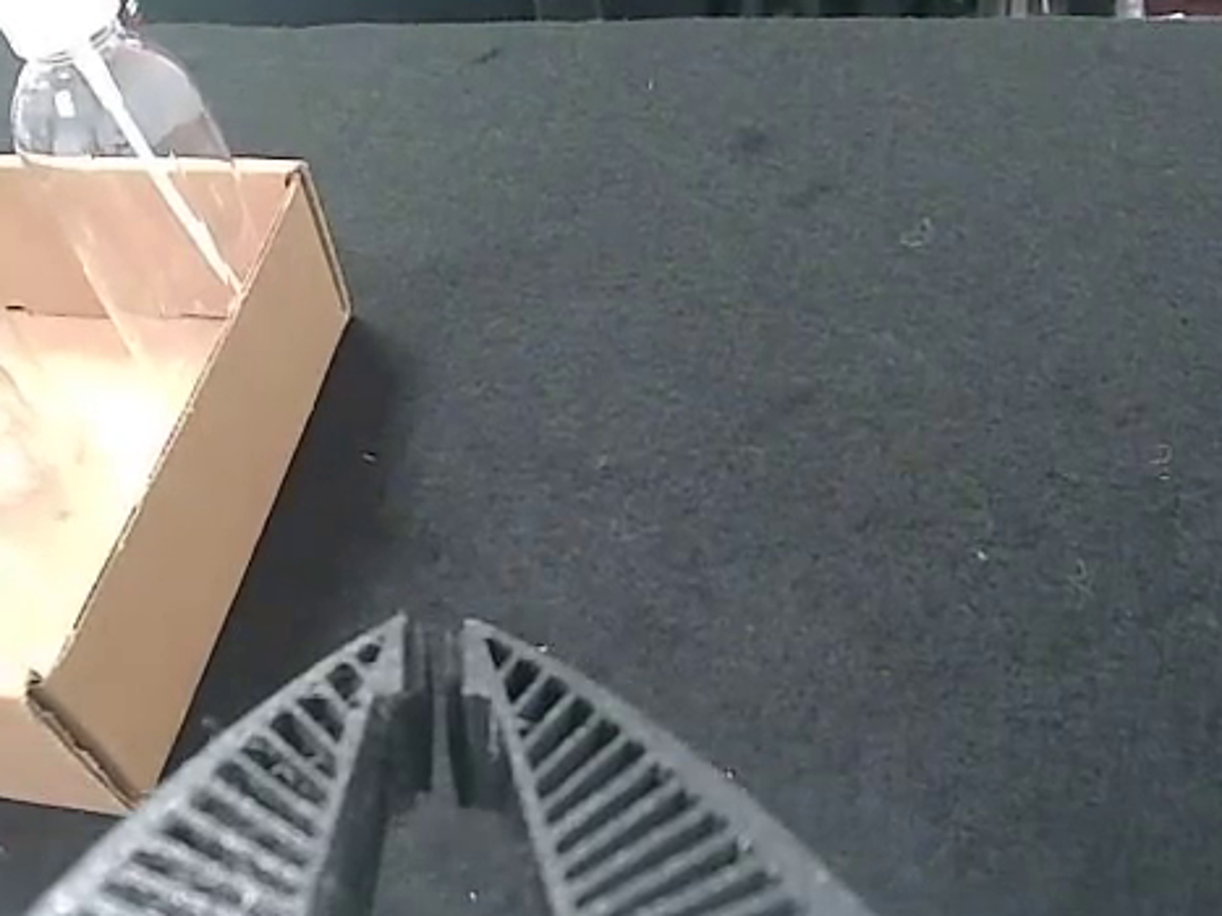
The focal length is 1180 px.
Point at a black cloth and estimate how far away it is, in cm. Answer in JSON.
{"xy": [885, 391], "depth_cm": 28.1}
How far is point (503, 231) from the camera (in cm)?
34.3
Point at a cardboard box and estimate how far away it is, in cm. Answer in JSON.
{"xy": [69, 731], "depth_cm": 21.7}
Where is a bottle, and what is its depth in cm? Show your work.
Pixel: (121, 142)
Edge pixels: (18, 154), (179, 65)
Size in pixels = sqrt((179 - 18)^2 + (154 - 65)^2) = 184 px
Physical size: about 3.8 cm
Distance = focal length * physical size / size in pixels = 1180 * 3.8 / 184 = 24.4 cm
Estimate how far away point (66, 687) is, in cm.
21.3
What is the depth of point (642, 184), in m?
0.347
